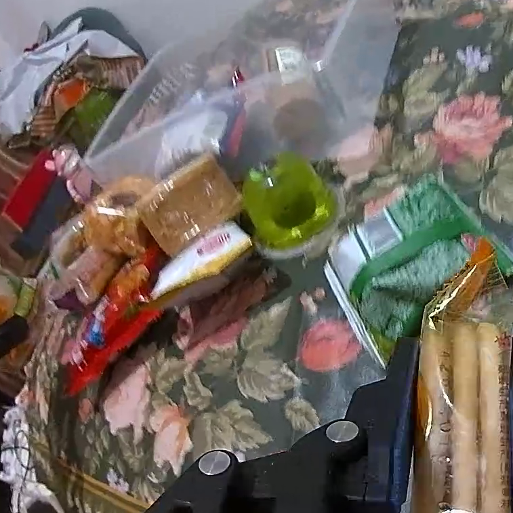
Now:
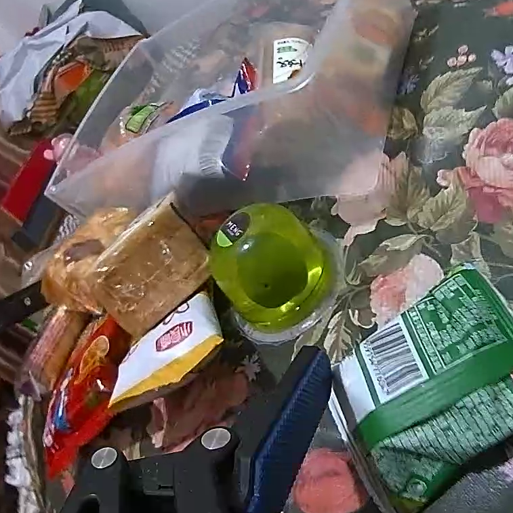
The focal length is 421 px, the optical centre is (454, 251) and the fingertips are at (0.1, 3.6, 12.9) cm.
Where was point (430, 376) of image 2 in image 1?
[404, 238]
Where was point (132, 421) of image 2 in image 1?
[157, 336]
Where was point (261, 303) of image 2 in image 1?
[281, 224]
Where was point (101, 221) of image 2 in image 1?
[133, 182]
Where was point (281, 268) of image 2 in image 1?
[298, 197]
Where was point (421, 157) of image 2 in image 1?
[402, 127]
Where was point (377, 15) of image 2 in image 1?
[368, 28]
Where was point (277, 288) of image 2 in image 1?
[294, 211]
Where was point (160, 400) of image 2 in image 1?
[187, 310]
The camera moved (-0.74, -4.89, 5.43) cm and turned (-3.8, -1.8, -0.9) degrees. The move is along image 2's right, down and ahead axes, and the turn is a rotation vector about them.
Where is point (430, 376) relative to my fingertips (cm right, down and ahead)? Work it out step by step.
Match in image 1: (404, 238)
Lens distortion: small
Without the rotation = (404, 238) rotated by (3.8, 1.8, 0.9) degrees = (418, 209)
Disparity in y = 209 - 376 = -167 px
Pixels from centre = 209 - 251 = -42 px
Depth = (focal length × move down - pixels from centre × move ahead) / disparity = (421 × (-4.89) - (-42) × 5.43) / (-167) = (-2058.69 - (-228.06)) / (-167) = -1830.63 / (-167) = 11.0 cm
Right of the camera = (x - centre x) × depth / focal length = (430 - 454) × 11.0 / 421 = -0.6 cm
Down from the camera = (y - centre y) × depth / focal length = (376 - 251) × 11.0 / 421 = 3.3 cm
Offset = (right, down, depth) - fingertips = (-0.6, 3.3, 11.0) - (0.1, 3.6, 12.9) = (-0.7, -0.3, -1.9) cm
Between the fingers? yes
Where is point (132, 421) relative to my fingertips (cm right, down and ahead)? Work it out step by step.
Match in image 1: (157, 336)
Lens distortion: too large to triangulate
Depth by eye ≈ 14.3 cm
Right of the camera ≈ -15.3 cm
Down from the camera ≈ 8.1 cm
Offset = (right, down, depth) - fingertips = (-15.3, 8.1, 14.3) - (0.1, 3.6, 12.9) = (-15.4, 4.5, 1.4) cm
Between the fingers? no
